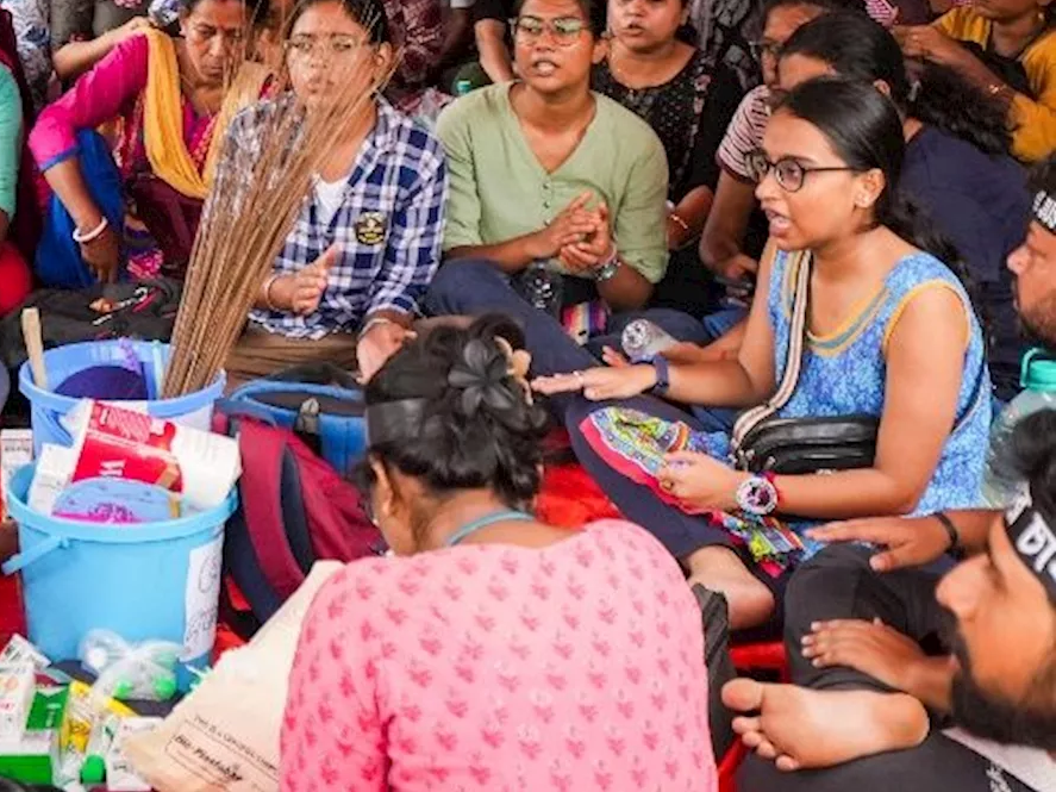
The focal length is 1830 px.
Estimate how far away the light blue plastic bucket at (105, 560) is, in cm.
244.7
